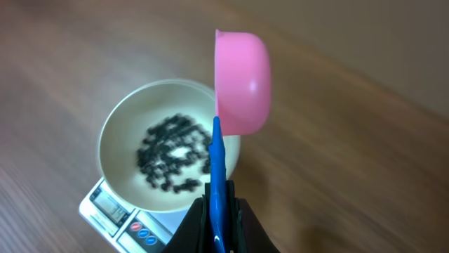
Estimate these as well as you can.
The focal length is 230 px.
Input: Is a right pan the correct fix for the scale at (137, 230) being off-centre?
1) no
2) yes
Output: 1) no
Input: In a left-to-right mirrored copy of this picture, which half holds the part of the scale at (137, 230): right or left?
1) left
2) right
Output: 2) right
